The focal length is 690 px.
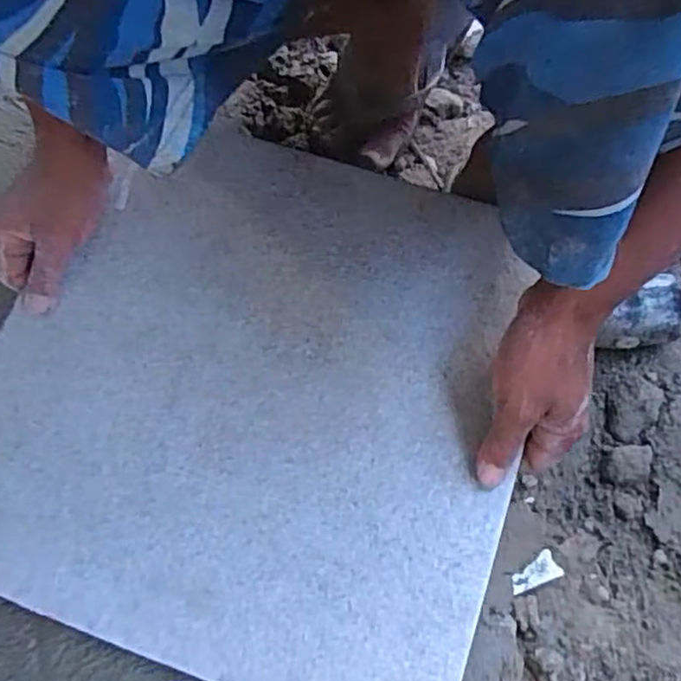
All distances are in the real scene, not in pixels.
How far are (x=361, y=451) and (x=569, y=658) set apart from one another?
205mm

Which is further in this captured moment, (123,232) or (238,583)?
(123,232)

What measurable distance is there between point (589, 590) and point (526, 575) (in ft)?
0.159

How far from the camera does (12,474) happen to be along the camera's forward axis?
496 mm

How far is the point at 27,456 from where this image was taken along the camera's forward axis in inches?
19.68

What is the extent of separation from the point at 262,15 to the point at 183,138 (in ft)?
0.284

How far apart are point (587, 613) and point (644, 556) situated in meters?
0.062

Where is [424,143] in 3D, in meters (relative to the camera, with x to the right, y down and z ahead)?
(0.088, -0.208, 0.709)

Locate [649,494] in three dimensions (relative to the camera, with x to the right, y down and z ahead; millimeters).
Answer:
(239, 118, 536)

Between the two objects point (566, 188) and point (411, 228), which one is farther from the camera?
point (411, 228)

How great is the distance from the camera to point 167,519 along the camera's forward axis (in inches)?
18.81

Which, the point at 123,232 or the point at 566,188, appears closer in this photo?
the point at 566,188

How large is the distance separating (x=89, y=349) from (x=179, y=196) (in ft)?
0.467

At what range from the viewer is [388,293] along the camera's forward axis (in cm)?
52.5

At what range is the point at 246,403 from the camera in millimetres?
500

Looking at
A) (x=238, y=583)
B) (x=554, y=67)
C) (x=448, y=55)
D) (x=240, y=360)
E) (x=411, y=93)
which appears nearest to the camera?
(x=554, y=67)

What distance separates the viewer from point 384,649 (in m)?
0.443

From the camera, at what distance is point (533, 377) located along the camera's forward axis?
0.424 metres

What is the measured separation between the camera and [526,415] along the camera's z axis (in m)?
0.433

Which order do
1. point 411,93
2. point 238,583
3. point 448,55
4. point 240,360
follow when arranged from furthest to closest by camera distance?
1. point 448,55
2. point 411,93
3. point 240,360
4. point 238,583

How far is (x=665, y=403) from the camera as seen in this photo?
0.553 m

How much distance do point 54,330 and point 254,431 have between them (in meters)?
0.177

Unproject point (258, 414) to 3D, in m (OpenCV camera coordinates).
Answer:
(-0.059, 0.052, 0.497)
